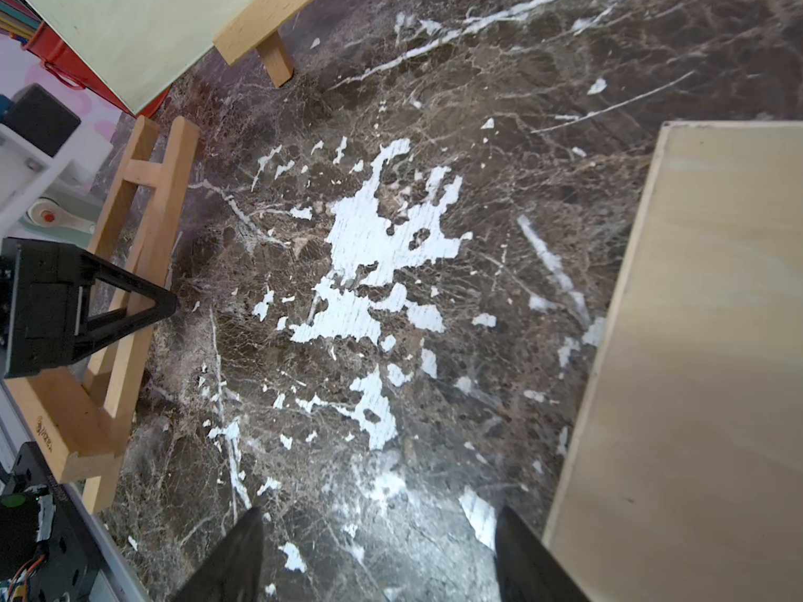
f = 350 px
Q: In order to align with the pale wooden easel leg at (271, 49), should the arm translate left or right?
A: left
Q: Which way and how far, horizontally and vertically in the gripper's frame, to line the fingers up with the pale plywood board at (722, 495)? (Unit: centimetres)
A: 11.3 cm right / 2.1 cm down
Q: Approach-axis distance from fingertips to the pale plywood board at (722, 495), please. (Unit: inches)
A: 0.5 in
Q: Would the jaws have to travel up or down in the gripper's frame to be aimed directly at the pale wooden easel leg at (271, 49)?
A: up
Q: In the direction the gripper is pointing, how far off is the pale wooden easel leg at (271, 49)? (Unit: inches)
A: 10.9 in
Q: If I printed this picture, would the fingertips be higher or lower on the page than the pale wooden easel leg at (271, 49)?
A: lower
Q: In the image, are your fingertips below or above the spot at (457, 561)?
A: above
